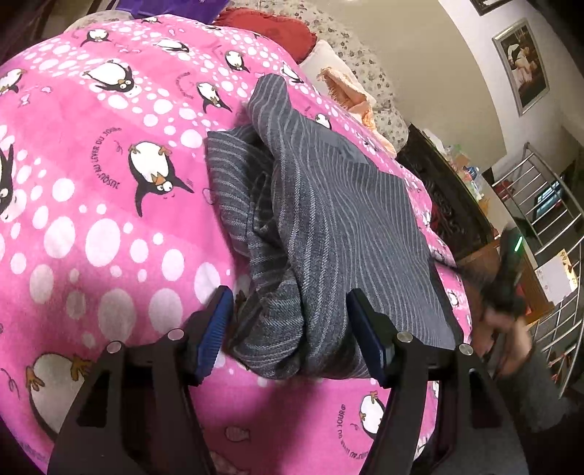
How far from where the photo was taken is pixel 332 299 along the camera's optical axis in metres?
0.10

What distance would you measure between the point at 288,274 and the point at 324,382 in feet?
0.27

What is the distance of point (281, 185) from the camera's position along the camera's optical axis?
0.12m

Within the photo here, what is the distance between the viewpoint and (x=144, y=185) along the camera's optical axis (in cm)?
10.9

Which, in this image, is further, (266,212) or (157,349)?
(266,212)

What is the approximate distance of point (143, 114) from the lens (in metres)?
0.13

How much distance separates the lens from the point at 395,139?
3.627 feet

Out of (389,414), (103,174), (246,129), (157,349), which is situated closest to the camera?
(389,414)

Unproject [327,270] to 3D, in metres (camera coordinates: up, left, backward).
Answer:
(-0.016, -0.018, -0.107)

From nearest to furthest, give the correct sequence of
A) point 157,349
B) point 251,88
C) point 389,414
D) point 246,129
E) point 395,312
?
point 389,414 < point 157,349 < point 395,312 < point 246,129 < point 251,88

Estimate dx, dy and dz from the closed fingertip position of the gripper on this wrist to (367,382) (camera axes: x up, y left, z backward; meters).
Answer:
(-0.082, -0.063, -0.017)

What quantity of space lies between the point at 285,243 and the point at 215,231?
49 mm

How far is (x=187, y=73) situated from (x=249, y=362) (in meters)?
0.28

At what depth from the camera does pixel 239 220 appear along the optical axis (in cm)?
13.2

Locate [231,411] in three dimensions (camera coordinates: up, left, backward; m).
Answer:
(-0.083, 0.028, -0.082)

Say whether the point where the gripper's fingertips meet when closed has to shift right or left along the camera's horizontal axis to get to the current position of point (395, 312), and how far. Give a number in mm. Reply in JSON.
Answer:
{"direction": "right", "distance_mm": 77}

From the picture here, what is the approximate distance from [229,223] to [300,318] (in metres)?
0.07

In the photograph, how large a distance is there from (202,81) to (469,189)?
1429 millimetres

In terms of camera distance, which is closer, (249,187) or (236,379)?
(236,379)

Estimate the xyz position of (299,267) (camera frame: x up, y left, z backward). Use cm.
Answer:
(-1.3, -0.4, -10.3)

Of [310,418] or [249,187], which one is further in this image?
[249,187]

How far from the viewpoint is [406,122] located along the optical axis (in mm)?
1309

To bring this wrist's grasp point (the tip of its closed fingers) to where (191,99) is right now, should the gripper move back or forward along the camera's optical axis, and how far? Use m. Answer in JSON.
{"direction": "forward", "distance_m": 0.045}

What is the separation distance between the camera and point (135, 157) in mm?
110

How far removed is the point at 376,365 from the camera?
70 mm

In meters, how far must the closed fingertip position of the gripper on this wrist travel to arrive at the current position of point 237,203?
0.07

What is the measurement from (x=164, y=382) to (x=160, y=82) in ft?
0.77
